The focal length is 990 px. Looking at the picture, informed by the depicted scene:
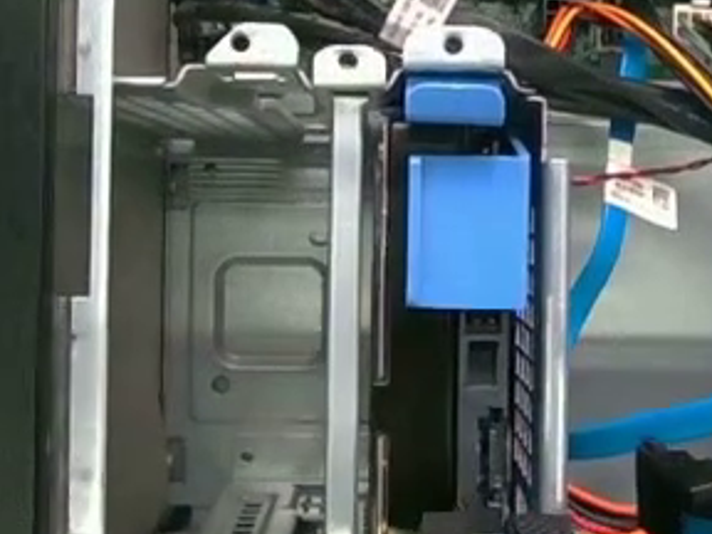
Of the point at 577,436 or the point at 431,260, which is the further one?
the point at 577,436

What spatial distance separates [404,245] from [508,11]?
157mm

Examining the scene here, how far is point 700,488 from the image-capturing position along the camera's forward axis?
16.1 cm

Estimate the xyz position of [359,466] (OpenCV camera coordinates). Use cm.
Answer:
(0.1, 3.4, 17.5)

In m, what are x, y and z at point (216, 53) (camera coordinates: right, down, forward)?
(-0.023, -0.036, 0.165)

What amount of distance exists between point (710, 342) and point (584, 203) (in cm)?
8.8

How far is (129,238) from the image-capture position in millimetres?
270

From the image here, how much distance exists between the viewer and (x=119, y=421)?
0.258 meters

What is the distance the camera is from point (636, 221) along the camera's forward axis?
32.4 cm

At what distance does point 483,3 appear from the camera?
301 mm

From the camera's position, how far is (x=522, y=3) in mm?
299

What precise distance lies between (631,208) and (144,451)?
152 mm

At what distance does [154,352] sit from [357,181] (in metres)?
0.157

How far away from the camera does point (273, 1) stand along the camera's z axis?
266 mm

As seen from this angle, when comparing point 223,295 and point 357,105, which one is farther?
point 223,295

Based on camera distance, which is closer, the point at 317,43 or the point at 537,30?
the point at 317,43

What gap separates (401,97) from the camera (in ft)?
0.556

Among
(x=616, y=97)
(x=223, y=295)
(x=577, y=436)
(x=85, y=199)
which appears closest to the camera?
(x=85, y=199)

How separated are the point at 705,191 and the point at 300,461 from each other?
0.161m

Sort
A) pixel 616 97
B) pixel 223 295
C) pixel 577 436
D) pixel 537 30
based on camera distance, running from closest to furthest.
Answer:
pixel 577 436 → pixel 616 97 → pixel 537 30 → pixel 223 295

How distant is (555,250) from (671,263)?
164mm

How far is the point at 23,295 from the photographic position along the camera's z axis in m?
0.153

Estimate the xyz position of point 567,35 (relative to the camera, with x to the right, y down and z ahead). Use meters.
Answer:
(0.059, -0.065, 0.267)
